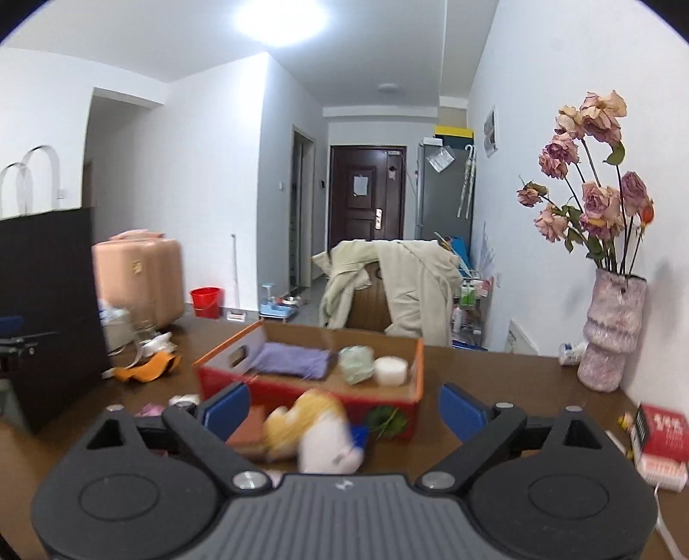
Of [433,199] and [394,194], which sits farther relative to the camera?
[394,194]

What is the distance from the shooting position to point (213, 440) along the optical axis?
2.69 inches

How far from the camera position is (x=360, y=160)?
4460 mm

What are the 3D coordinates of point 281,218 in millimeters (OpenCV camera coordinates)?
(-710, -1007, 3330)

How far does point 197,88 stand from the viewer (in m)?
2.501

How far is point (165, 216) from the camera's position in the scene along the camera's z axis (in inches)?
117.86

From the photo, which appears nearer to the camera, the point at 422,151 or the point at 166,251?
the point at 166,251

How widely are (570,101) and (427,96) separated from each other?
3.354 m

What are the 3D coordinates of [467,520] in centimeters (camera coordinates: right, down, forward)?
(2.0, 3.5, 4.2)

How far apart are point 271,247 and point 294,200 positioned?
0.926 metres

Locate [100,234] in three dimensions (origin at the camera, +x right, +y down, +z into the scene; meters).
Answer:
(-3.328, -1.033, 3.291)

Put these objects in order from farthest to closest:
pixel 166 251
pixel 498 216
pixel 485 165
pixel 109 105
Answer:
1. pixel 109 105
2. pixel 485 165
3. pixel 498 216
4. pixel 166 251

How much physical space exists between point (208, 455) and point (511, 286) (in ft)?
5.555

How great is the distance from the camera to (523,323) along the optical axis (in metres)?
1.275

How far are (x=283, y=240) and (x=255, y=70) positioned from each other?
6.222 ft

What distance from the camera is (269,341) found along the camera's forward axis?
2.110 ft

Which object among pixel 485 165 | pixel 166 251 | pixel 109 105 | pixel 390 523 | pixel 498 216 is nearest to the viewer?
pixel 390 523

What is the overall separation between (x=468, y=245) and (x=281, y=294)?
6.855 ft

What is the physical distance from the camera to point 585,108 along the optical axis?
0.917ft

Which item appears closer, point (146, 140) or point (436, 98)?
point (146, 140)

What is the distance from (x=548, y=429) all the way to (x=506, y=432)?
1.7 centimetres

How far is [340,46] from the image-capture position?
2221 millimetres

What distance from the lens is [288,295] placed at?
145.46 inches
